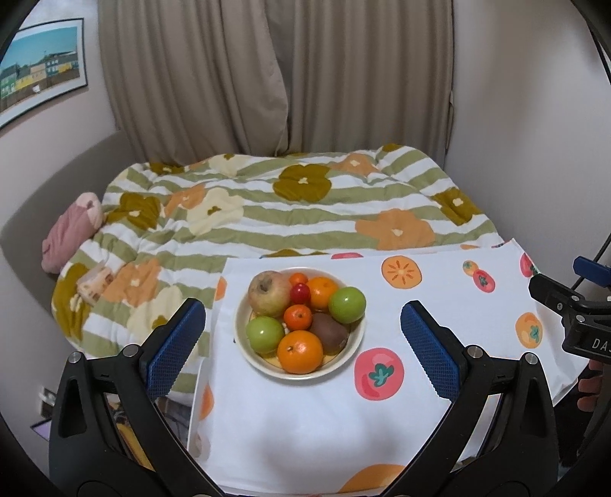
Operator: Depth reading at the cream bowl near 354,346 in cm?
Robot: 29.1
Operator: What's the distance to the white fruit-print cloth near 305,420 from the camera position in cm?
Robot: 23.9
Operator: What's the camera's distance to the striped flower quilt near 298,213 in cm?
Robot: 88.7
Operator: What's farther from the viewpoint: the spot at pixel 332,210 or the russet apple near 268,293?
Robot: spot at pixel 332,210
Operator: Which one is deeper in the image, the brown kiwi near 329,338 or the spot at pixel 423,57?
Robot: spot at pixel 423,57
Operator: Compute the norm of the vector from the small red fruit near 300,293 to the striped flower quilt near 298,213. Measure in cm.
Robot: 58.2
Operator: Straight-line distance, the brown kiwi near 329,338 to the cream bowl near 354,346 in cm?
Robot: 3.7
